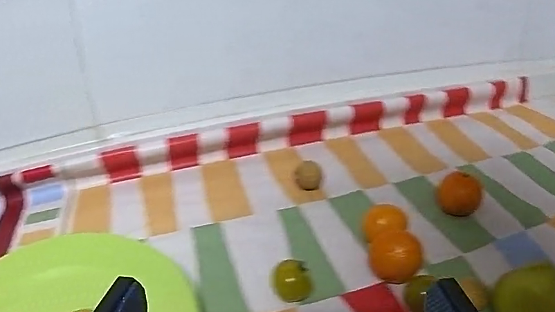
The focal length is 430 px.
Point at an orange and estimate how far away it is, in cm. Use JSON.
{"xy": [395, 257], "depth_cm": 28.1}
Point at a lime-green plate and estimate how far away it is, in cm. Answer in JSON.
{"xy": [14, 306], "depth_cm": 27.5}
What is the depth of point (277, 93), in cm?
47.7
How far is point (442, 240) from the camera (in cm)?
33.1
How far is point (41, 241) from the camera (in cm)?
36.0
